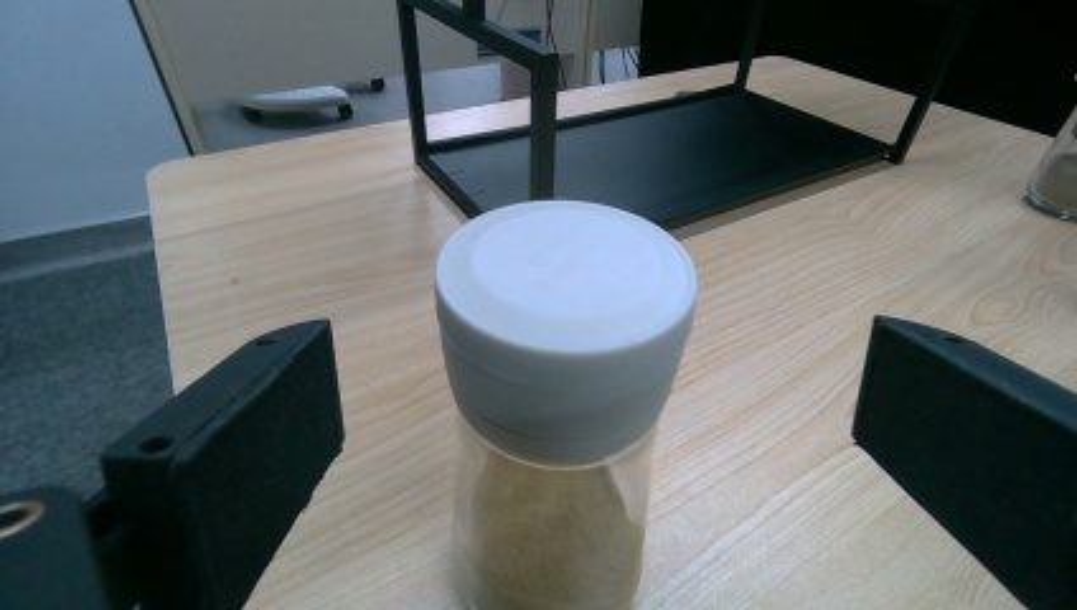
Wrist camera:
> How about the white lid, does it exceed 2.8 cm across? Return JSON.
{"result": true}
